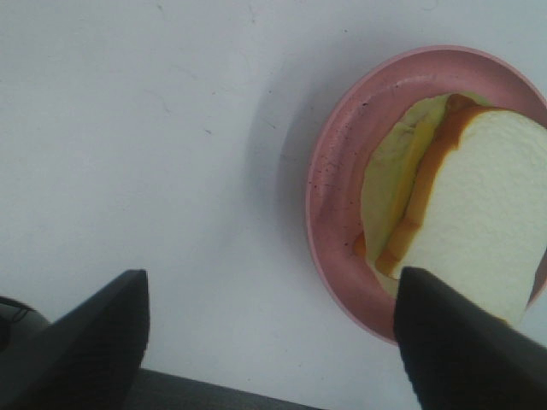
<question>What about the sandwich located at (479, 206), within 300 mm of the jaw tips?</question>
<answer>Yes</answer>
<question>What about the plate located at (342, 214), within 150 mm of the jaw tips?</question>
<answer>No</answer>
